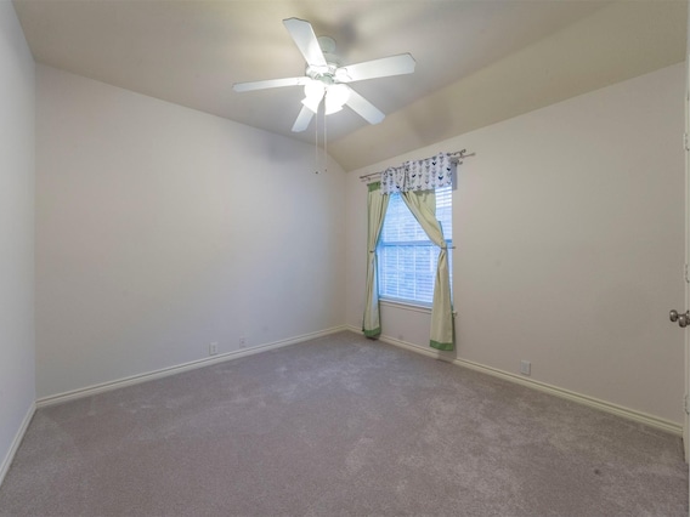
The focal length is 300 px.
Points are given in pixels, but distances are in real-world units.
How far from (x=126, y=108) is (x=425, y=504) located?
3586mm

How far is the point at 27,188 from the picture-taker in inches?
81.2

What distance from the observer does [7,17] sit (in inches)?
66.5

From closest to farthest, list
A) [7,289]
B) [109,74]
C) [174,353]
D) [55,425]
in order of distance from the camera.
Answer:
[7,289], [55,425], [109,74], [174,353]

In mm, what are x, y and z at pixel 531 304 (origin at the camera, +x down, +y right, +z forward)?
(401, 1634, 2717)

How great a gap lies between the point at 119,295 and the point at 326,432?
211 centimetres

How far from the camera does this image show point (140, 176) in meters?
2.69

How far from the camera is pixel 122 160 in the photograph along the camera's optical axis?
2.59 metres

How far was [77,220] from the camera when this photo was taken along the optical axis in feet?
7.84

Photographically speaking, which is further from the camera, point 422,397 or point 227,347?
point 227,347

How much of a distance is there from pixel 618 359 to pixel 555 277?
0.70 m

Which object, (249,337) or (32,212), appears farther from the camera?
(249,337)

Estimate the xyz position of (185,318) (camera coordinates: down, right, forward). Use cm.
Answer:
(60, -159, 296)

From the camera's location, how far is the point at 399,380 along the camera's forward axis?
2823 mm

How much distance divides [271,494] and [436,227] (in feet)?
9.07

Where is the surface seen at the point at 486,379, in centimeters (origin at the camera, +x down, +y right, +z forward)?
(113, 131, 287)

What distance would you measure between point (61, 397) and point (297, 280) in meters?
2.39

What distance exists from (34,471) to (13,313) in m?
0.90

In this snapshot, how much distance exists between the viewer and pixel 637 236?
7.24 feet

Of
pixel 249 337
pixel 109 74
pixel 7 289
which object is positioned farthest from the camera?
pixel 249 337

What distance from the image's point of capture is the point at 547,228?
2.62 metres

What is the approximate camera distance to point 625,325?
7.39 feet
